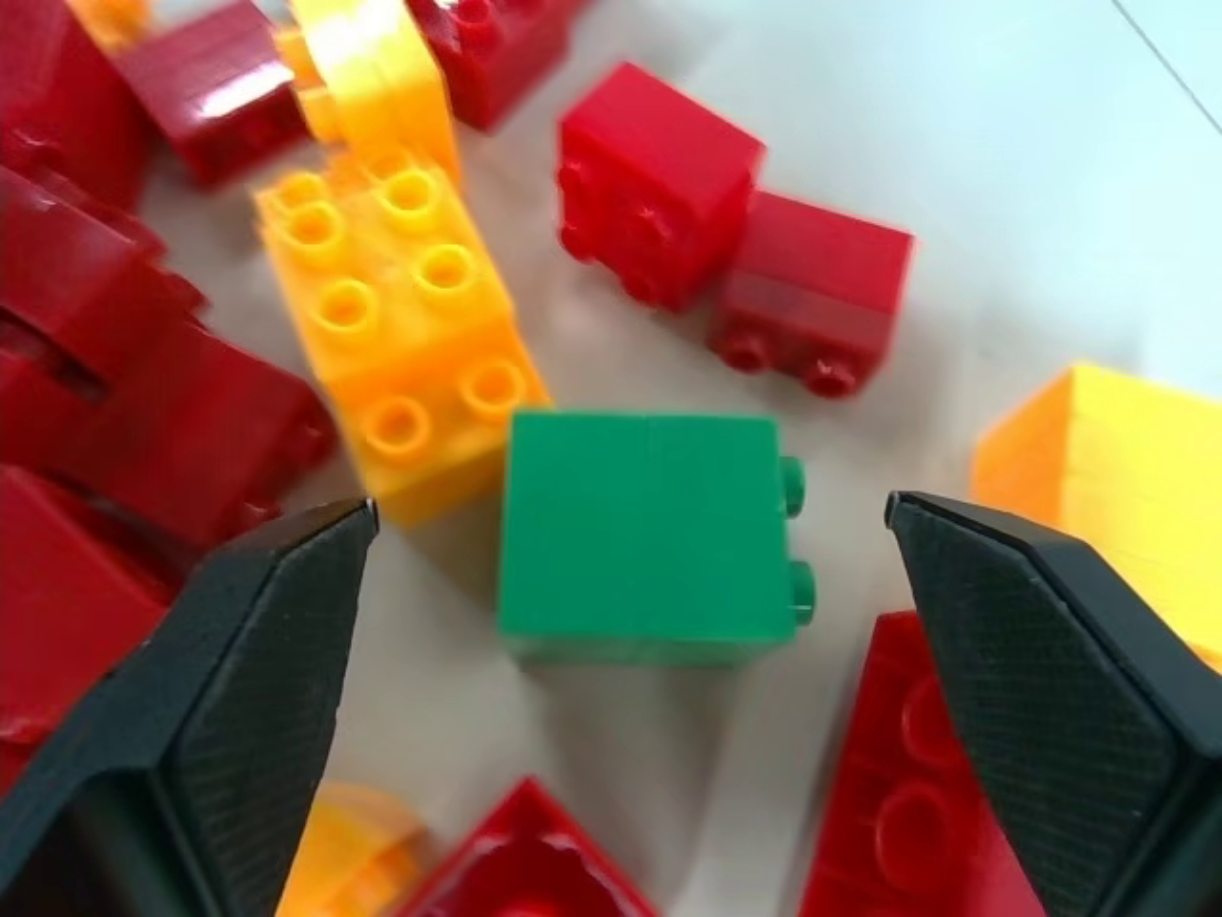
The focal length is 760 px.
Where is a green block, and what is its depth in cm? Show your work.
Pixel: (642, 535)
Edges: (502, 534), (785, 542)
Span in pixels = √((785 - 502)² + (542 - 534)²) = 283 px
True span ≈ 3.8 cm
Distance = focal length × true span / span in pixels = 760 × 3.8 / 283 = 10.2 cm
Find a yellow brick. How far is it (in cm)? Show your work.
Pixel: (367, 77)
Edges: (306, 119), (435, 67)
Span in pixels = √((435 - 306)² + (119 - 67)²) = 139 px
True span ≈ 2.4 cm
Distance = focal length × true span / span in pixels = 760 × 2.4 / 139 = 13.1 cm
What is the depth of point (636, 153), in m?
0.122
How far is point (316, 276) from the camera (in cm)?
11.5
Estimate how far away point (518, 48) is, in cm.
15.1
